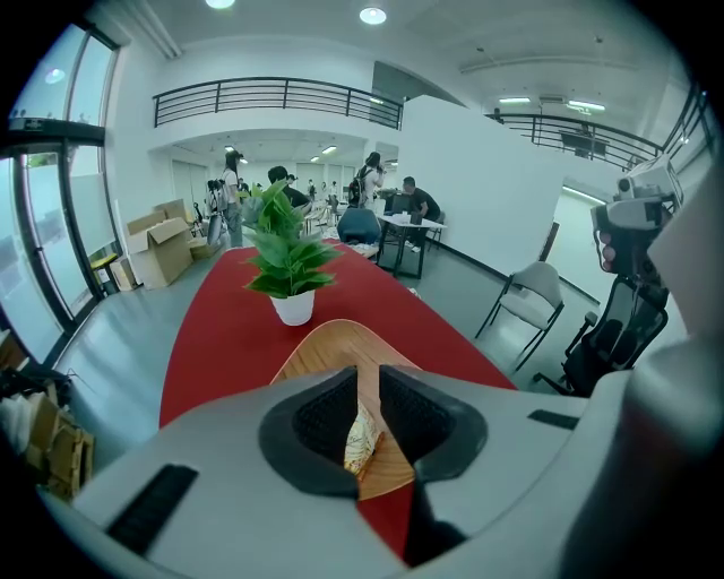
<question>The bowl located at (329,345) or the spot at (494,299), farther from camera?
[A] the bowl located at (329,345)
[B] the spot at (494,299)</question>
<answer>B</answer>
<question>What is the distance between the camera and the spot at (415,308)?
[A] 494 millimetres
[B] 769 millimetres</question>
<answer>A</answer>
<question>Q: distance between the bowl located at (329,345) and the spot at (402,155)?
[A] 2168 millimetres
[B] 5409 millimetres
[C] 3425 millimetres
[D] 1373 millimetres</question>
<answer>B</answer>
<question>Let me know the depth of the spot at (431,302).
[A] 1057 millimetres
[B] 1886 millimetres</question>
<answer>B</answer>
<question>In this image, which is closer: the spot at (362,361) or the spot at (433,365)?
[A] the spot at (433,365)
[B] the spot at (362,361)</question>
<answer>B</answer>
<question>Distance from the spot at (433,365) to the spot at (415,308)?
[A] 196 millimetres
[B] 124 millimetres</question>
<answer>A</answer>
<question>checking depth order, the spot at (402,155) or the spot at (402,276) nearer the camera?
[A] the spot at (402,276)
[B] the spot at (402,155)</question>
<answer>A</answer>
